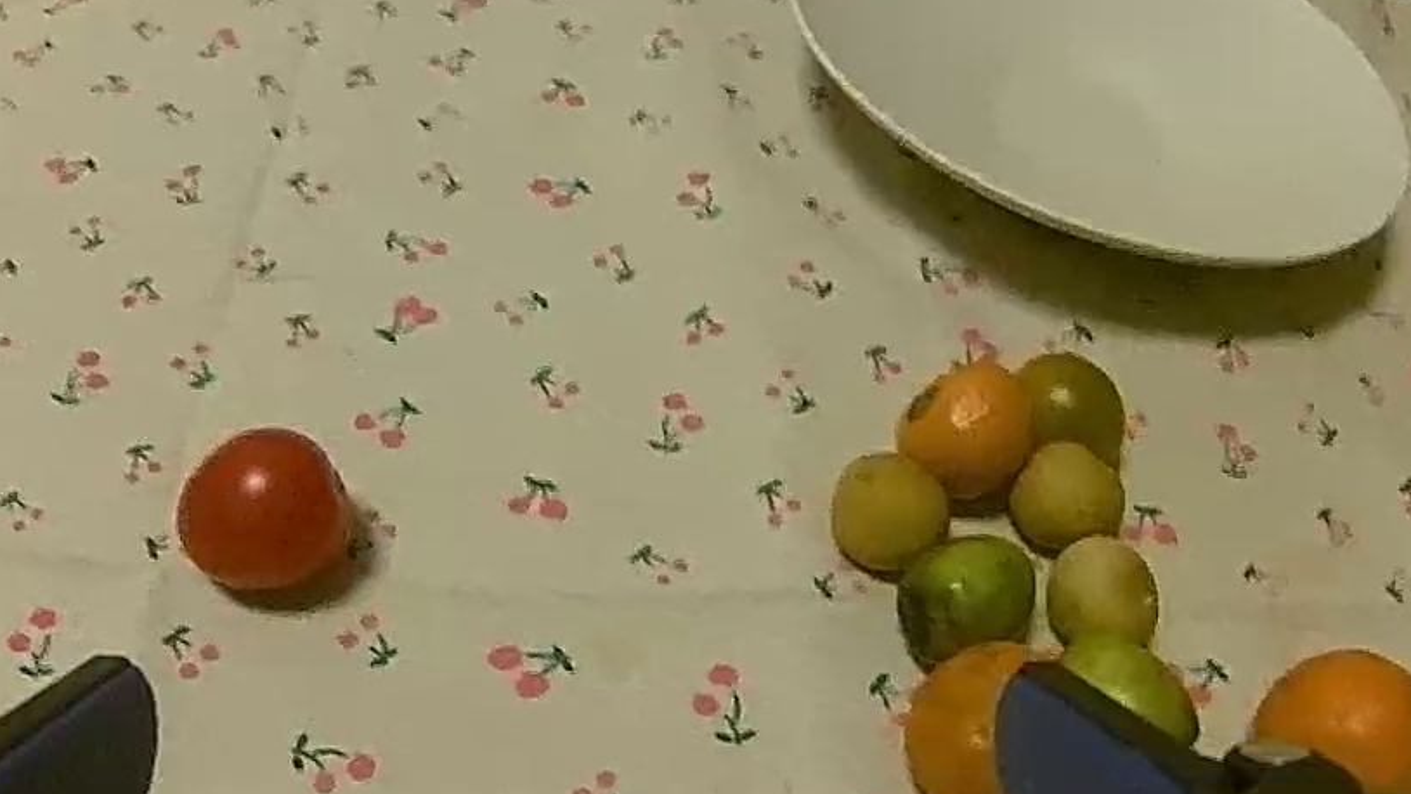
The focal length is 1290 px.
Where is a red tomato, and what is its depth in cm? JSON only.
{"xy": [260, 514], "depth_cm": 26.9}
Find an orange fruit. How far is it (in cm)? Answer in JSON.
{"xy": [1358, 708], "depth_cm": 22.8}
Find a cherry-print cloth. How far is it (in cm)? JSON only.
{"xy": [529, 215], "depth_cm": 37.5}
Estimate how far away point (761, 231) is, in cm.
36.5
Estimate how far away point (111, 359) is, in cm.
33.0
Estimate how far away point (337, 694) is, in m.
0.268
